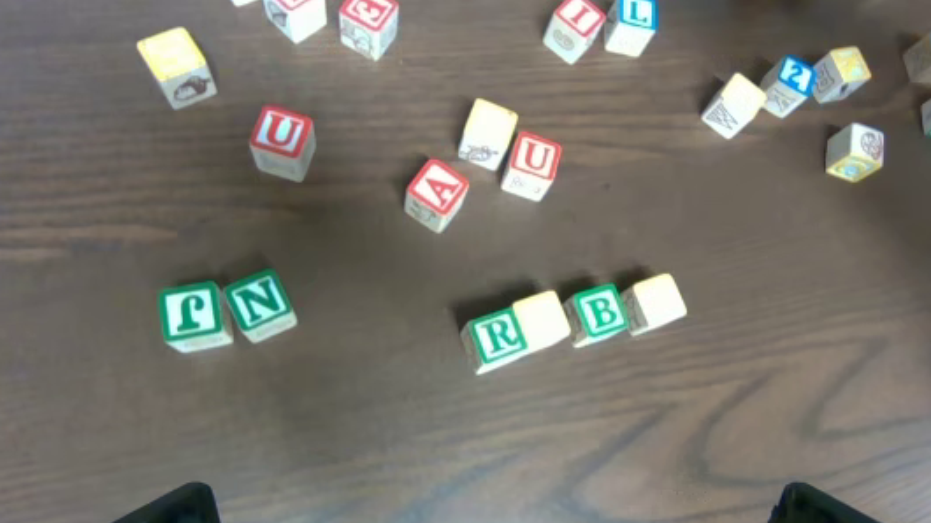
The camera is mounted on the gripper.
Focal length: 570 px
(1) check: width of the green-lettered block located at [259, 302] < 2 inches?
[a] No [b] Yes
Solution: b
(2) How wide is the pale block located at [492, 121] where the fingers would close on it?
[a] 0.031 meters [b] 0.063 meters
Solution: a
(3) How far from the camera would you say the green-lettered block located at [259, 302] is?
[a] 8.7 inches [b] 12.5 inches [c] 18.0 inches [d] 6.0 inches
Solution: b
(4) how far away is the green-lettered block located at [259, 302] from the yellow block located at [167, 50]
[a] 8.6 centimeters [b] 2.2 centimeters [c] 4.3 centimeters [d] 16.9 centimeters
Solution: d
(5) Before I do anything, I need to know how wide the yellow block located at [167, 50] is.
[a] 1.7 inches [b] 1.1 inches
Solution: b
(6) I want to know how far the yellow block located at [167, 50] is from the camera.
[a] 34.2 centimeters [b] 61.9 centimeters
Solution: a
